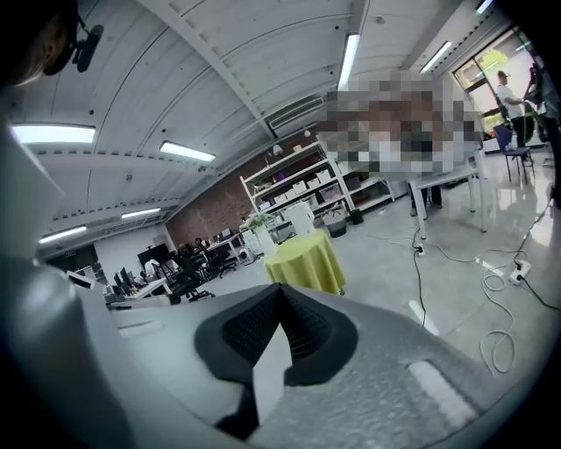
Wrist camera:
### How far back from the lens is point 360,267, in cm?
125.4

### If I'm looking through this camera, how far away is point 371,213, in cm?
245.6

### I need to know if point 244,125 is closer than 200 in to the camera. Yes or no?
yes

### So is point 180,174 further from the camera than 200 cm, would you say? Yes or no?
yes

